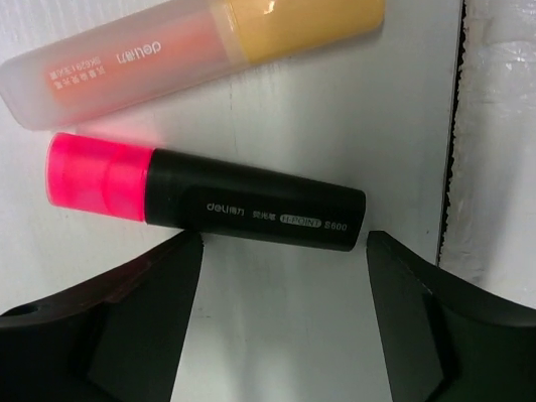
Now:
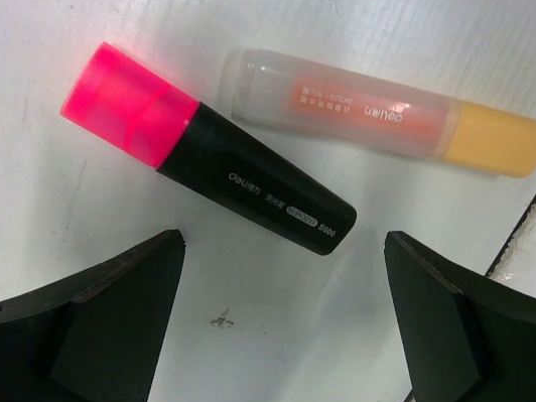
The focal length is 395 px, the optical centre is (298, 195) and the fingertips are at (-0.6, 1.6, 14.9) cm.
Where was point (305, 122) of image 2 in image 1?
[75, 105]
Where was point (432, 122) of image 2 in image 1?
[199, 28]
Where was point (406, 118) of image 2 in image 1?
[165, 42]
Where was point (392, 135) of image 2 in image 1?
[165, 70]
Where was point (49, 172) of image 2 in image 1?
out of view
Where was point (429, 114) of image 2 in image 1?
[189, 22]
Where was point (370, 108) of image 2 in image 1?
[121, 54]
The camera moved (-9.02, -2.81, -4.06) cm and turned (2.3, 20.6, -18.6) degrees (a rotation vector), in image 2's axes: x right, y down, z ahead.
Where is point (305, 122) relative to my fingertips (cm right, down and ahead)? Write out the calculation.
In image 1: (75, 105)
Lens distortion: small
With the camera's turn undone = (75, 105) rotated by (-2.3, -20.6, 18.6) degrees = (-105, -19)
Shift in x = -105 - 305 = -410 px
Pixels from centre = -105 - 298 = -403 px
Depth = (focal length × move right - pixels from centre × move ahead) / shift = (395 × (-9.02) - (-403) × (-4.06)) / (-410) = (-3562.9 - 1636.18) / (-410) = -5199.08 / (-410) = 12.7 cm
Right of the camera = (x - centre x) × depth / focal length = (305 - 298) × 12.7 / 395 = 0.2 cm
Down from the camera = (y - centre y) × depth / focal length = (122 - 195) × 12.7 / 395 = -2.3 cm
Offset = (right, down, depth) - fingertips = (0.2, -2.3, 12.7) - (-0.6, 1.6, 14.9) = (0.8, -3.9, -2.2) cm
Between the fingers? no
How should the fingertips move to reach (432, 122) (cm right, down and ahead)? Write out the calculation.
In image 1: (199, 28)
Lens distortion: small
With the camera's turn undone = (199, 28) rotated by (-2.3, -20.6, 18.6) degrees = (101, -26)
Shift in x = 101 - 432 = -331 px
Pixels from centre = 101 - 298 = -197 px
Depth = (focal length × move right - pixels from centre × move ahead) / shift = (395 × (-9.02) - (-197) × (-4.06)) / (-331) = (-3562.9 - 799.82) / (-331) = -4362.72 / (-331) = 13.2 cm
Right of the camera = (x - centre x) × depth / focal length = (432 - 298) × 13.2 / 395 = 4.5 cm
Down from the camera = (y - centre y) × depth / focal length = (122 - 195) × 13.2 / 395 = -2.4 cm
Offset = (right, down, depth) - fingertips = (4.5, -2.4, 13.2) - (-0.6, 1.6, 14.9) = (5.1, -4.0, -1.7) cm
Between the fingers? no
